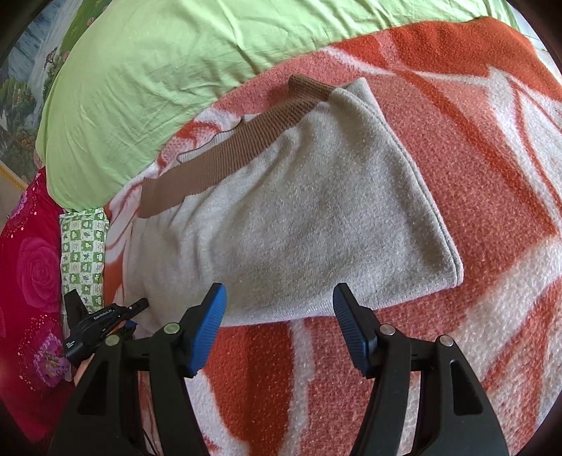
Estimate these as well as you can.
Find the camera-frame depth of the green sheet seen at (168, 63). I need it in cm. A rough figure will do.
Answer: roughly 23 cm
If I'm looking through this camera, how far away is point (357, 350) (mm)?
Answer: roughly 72 mm
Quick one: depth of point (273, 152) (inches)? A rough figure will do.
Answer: roughly 9 in
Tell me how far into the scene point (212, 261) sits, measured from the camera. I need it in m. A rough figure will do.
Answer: roughly 0.22 m
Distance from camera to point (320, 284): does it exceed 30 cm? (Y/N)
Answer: N
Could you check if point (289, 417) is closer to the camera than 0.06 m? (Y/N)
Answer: N
